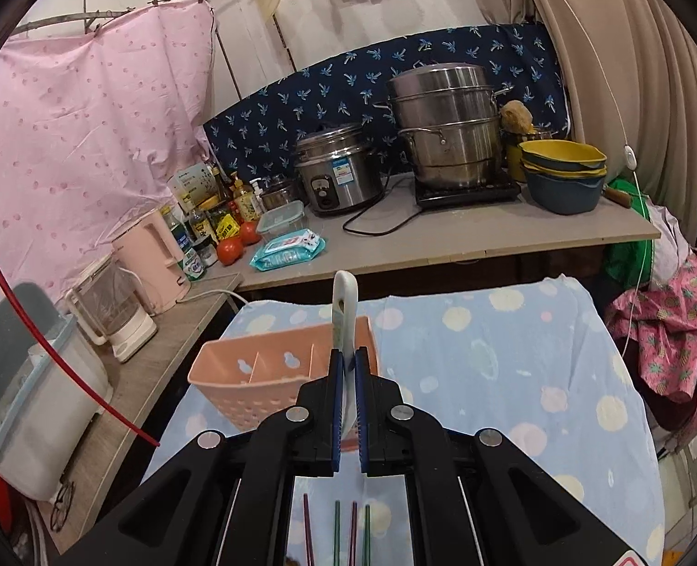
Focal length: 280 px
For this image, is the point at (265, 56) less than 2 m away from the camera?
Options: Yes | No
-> Yes
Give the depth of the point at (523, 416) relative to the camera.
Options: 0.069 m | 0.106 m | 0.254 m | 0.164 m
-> 0.254 m
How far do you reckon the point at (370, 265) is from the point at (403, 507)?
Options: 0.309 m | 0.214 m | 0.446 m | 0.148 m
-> 0.446 m
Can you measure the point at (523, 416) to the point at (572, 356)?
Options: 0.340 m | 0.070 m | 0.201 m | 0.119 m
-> 0.119 m
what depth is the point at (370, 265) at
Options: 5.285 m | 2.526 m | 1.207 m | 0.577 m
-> 0.577 m
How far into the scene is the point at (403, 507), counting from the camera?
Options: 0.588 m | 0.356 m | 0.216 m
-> 0.216 m
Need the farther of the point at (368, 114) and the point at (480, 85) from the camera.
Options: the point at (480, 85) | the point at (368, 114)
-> the point at (368, 114)
